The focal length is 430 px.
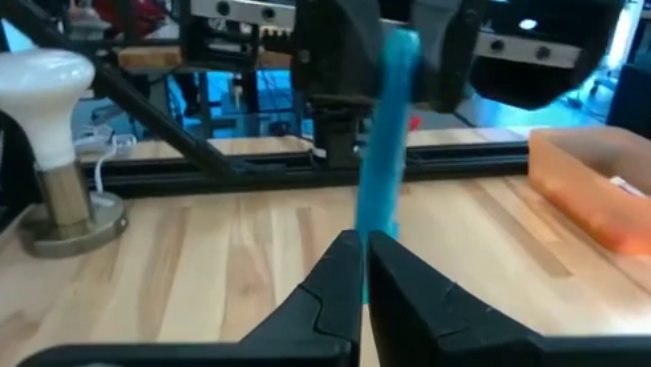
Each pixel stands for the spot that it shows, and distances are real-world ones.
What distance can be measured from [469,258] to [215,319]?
232 millimetres

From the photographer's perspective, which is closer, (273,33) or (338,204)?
(273,33)

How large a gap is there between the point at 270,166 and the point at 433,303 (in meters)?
0.468

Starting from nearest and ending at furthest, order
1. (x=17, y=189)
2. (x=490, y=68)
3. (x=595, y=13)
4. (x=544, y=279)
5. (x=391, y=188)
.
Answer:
(x=391, y=188), (x=595, y=13), (x=490, y=68), (x=544, y=279), (x=17, y=189)

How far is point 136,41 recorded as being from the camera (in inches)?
58.16

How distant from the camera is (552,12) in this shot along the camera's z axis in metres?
0.191

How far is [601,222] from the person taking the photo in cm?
41.8

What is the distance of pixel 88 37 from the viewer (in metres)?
1.496

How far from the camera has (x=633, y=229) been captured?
39.5cm

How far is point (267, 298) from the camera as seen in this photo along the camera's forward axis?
35.4 cm

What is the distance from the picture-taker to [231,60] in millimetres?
208

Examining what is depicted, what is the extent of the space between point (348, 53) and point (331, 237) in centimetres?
30.9

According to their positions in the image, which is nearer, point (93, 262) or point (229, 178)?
point (93, 262)

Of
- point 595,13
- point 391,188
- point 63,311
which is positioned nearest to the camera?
point 391,188

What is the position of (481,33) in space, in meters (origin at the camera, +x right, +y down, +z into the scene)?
(0.067, -0.064, 0.185)

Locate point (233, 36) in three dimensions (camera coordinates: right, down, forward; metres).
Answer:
(-0.044, -0.070, 0.206)

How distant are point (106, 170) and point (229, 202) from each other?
0.538 feet

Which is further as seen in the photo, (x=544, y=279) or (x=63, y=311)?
(x=544, y=279)

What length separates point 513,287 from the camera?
366mm

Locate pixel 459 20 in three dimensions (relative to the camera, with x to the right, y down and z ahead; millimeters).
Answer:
(53, -65, 171)

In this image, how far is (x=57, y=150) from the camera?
1.288 feet

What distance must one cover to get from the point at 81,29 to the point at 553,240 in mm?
1630

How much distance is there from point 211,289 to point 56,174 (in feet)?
0.604
